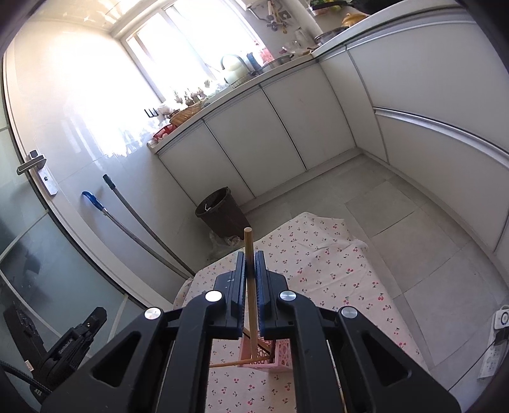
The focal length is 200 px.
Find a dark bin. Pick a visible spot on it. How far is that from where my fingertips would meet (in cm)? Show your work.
Where the fingertips would meet: pixel (253, 264), depth ≈ 12.9 cm
Dark bin: pixel (223, 215), depth ≈ 110.3 cm
Forward = object depth - fingertip depth = 110.3 - 12.9 = 97.4 cm
Right of the fingertips ≈ -15.9 cm
Down from the fingertips ≈ -0.5 cm
Distance = √(forward² + right² + down²) = √(97.4² + (-15.9)² + (-0.5)²) = 98.7 cm
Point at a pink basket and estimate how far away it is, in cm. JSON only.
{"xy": [282, 363], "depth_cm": 24.6}
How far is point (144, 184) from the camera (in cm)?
96.8
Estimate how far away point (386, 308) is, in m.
0.275
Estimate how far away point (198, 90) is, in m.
1.475
